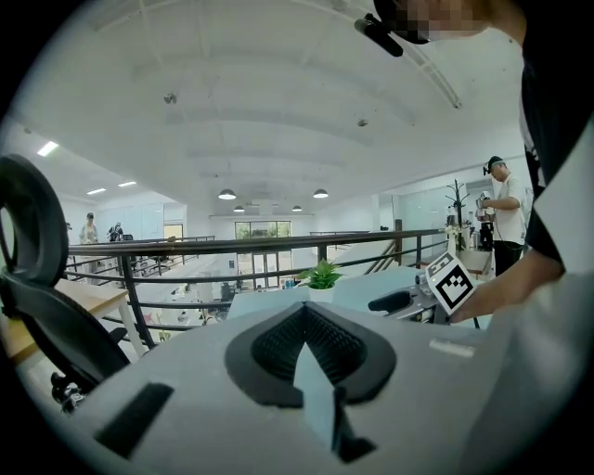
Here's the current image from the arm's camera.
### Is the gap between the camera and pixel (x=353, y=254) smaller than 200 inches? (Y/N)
Y

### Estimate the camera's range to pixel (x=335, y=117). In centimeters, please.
Looks like 265.4 centimeters.

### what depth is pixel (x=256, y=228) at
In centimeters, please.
Around 632.1 centimeters.

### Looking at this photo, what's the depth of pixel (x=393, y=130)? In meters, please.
It's 2.820 meters away.

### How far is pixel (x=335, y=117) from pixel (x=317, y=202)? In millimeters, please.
I get 4091 millimeters.

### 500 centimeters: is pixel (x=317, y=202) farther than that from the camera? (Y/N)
Y

